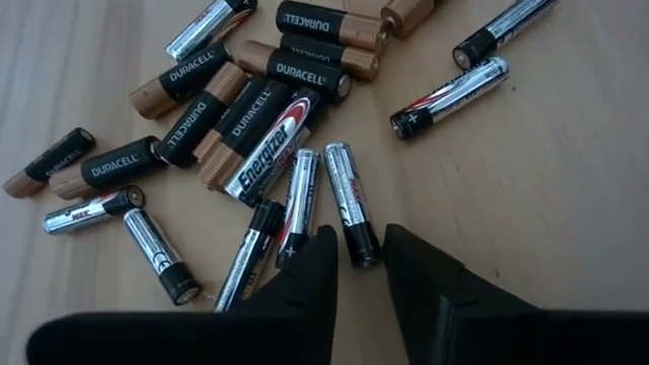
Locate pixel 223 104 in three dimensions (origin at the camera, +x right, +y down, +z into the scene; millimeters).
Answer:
(-43, -33, 135)

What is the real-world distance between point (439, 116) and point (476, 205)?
3.3cm

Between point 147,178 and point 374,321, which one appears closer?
point 374,321

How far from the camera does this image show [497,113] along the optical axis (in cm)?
11.4

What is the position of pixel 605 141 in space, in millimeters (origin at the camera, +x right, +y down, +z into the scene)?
(89, -14, 103)

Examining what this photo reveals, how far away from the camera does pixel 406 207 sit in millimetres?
112

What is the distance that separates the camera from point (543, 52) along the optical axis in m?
0.118

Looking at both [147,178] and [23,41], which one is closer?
[147,178]

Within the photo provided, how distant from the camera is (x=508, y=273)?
0.321 feet

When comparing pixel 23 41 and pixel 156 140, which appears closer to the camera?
pixel 156 140

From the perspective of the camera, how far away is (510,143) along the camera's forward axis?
0.361 feet

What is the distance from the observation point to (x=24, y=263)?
144 mm

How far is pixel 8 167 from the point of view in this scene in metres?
0.166

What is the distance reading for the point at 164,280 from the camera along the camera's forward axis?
0.386 ft

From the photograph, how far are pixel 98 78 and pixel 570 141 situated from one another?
0.705ft

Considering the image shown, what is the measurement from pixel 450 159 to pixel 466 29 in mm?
56

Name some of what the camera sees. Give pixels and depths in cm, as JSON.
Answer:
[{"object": "batteries", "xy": [266, 122], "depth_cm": 12.7}]

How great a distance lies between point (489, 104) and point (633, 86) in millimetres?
44
